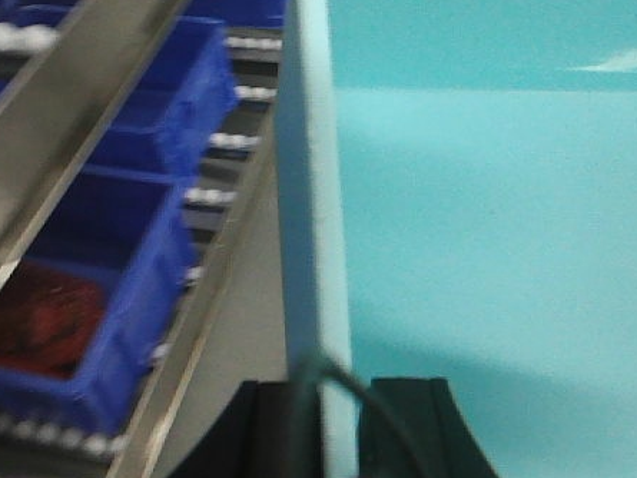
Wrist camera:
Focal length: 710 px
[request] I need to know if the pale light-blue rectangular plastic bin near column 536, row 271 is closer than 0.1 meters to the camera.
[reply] no
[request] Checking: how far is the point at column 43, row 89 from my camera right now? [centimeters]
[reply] around 47.1 centimeters
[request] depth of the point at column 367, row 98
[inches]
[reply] around 9.5 inches
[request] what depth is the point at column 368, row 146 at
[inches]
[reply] around 9.2 inches
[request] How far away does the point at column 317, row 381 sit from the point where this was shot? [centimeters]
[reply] around 11.3 centimeters
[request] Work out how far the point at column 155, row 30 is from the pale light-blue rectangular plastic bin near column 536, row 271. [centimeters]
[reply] around 48.4 centimeters
